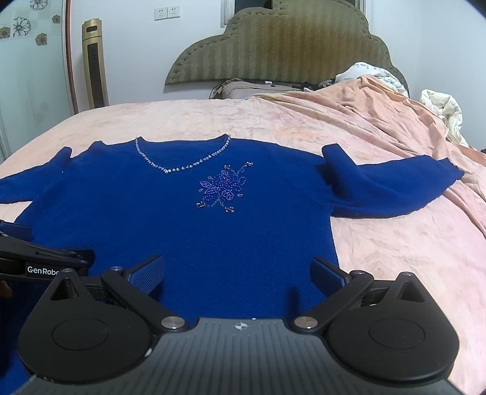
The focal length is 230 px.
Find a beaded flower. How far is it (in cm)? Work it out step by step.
Pixel: (223, 190)
Opposite edges: (200, 181), (242, 187)
Apparent size = √((242 - 200)² + (187 - 181)²) = 42 px
Physical size ≈ 5.1 cm
Depth = focal length · physical size / apparent size = 230 · 5.1 / 42 = 27.9 cm
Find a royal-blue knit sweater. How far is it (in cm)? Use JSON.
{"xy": [170, 219], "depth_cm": 22.8}
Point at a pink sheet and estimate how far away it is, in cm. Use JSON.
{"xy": [395, 258], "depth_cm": 19.3}
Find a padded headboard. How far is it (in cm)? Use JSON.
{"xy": [282, 46], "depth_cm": 127.8}
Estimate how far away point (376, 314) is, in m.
0.055
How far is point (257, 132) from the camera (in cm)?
44.7
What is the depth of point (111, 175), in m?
0.275
